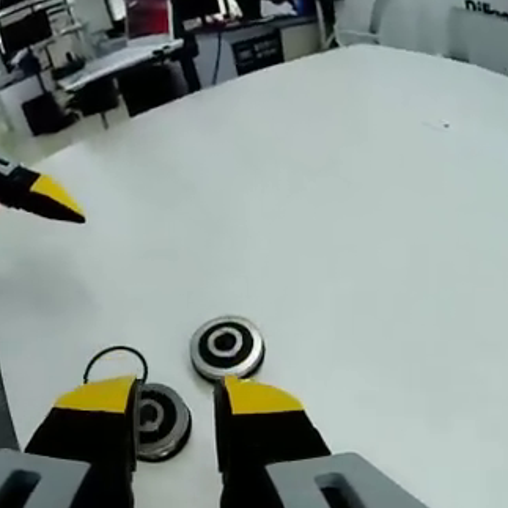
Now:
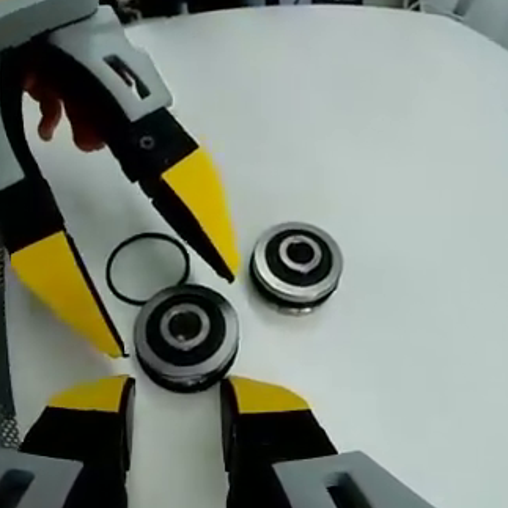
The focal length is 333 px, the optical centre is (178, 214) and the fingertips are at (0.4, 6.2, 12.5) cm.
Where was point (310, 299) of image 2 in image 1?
[242, 374]
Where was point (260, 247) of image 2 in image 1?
[195, 343]
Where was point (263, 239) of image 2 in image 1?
[197, 336]
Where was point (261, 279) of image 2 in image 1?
[200, 368]
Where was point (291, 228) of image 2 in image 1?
[217, 323]
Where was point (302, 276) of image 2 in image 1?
[231, 359]
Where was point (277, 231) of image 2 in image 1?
[206, 328]
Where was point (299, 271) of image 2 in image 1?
[227, 356]
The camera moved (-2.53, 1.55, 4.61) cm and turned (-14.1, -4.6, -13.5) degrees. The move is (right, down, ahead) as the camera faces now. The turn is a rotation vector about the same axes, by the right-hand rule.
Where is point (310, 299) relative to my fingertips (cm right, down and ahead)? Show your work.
In image 1: (242, 374)
Lens distortion: too large to triangulate
Depth ≈ 13.1 cm
Right of the camera ≈ 5.6 cm
Down from the camera ≈ 3.6 cm
Offset = (right, down, depth) - fingertips = (5.6, 3.6, 13.1) - (0.4, 6.2, 12.5) = (5.2, -2.6, 0.6) cm
Is that point where the fingertips would close? no
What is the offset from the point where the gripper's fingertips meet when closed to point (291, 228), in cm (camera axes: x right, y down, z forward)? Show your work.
In image 1: (217, 323)
Lens distortion: small
Without the rotation = (217, 323) rotated by (14.1, 4.6, 13.5) degrees = (225, 248)
Disparity in x = 225 - 291 = -66 px
Pixels from centre = 225 - 178 = 47 px
Depth = (focal length × move right - pixels from centre × move ahead) / disparity = (333 × (-2.53) - 47 × 4.61) / (-66) = (-842.49 - 216.67) / (-66) = -1059.16 / (-66) = 16.0 cm
Right of the camera ≈ 5.7 cm
Down from the camera ≈ 0.7 cm
Offset = (right, down, depth) - fingertips = (5.7, 0.7, 16.0) - (0.4, 6.2, 12.5) = (5.3, -5.5, 3.5) cm
Is that point where the fingertips would close? no
